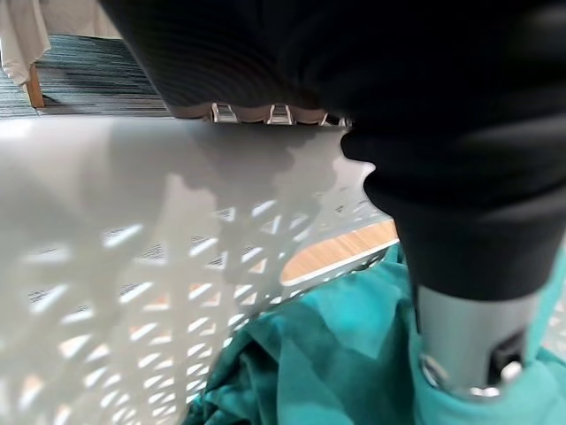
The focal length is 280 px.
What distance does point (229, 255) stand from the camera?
9.2 cm

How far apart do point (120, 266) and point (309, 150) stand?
5.9 cm

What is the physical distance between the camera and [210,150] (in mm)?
64

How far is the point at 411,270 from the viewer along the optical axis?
6.0 cm

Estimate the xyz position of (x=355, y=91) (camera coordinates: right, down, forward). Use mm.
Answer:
(11, -23, 47)

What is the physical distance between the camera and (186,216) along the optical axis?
7.2cm

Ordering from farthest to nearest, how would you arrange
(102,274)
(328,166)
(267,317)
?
(267,317) → (328,166) → (102,274)

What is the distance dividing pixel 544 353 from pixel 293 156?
0.167 m

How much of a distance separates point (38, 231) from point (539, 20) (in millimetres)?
88

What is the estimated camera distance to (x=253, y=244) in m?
0.095

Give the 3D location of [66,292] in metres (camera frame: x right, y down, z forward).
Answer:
(-0.052, 0.015, 0.064)

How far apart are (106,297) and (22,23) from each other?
3.762 feet

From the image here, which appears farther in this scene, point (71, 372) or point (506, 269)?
point (71, 372)

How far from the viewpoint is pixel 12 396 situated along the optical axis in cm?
7.1

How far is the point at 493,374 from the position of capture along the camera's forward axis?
60mm

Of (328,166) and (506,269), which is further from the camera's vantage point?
(328,166)

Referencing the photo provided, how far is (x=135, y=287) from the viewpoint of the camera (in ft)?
0.247
